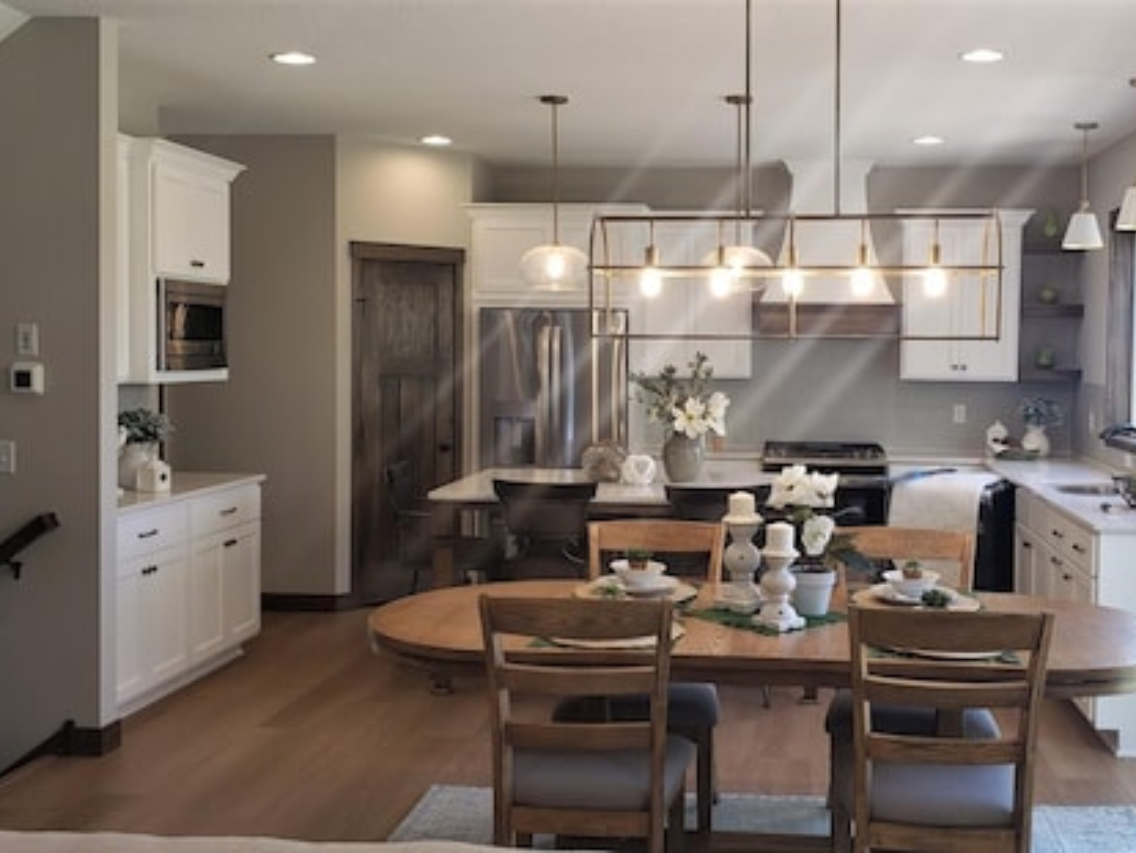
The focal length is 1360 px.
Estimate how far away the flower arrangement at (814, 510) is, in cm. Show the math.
Edges: (794, 464), (822, 567)
Physical span: about 27.7 cm
Span in pixels = sqrt((822 - 794)^2 + (567 - 464)^2) = 107 px
Depth = focal length * physical span / span in pixels = 1360 * 27.7 / 107 = 352.1 cm
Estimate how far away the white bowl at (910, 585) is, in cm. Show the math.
Edges: (883, 584), (937, 580)
Physical span: about 14.3 cm
Span in pixels = sqrt((937 - 883)^2 + (584 - 580)^2) = 54 px
Depth = focal length * physical span / span in pixels = 1360 * 14.3 / 54 = 360.1 cm
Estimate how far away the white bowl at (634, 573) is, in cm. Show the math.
Edges: (614, 576), (667, 577)
Physical span: about 14.3 cm
Span in pixels = sqrt((667 - 614)^2 + (577 - 576)^2) = 53 px
Depth = focal length * physical span / span in pixels = 1360 * 14.3 / 53 = 366.9 cm
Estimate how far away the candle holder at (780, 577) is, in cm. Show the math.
Edges: (769, 523), (780, 633)
Physical span: about 28.4 cm
Span in pixels = sqrt((780 - 769)^2 + (633 - 523)^2) = 111 px
Depth = focal length * physical span / span in pixels = 1360 * 28.4 / 111 = 348.0 cm
